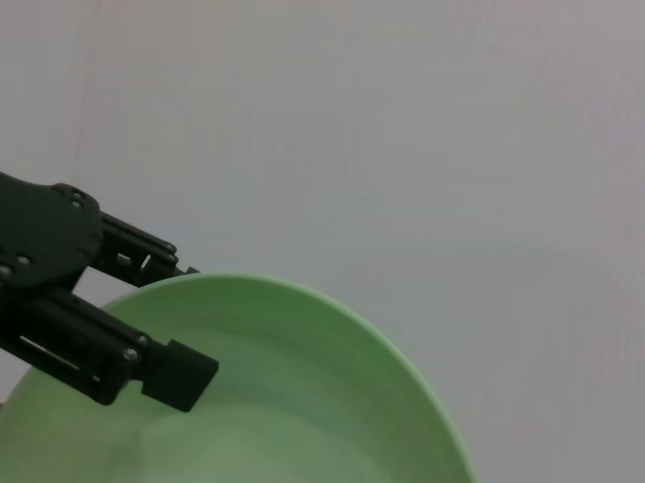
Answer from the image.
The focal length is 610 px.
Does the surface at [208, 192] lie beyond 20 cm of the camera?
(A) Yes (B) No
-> (A)
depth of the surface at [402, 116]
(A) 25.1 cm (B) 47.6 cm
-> (B)
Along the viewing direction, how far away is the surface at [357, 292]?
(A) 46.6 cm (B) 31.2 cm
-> (A)
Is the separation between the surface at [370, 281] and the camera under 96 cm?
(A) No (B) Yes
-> (B)
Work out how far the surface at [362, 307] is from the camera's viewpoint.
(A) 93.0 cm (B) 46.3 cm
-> (B)
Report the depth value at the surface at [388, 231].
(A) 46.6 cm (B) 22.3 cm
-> (A)
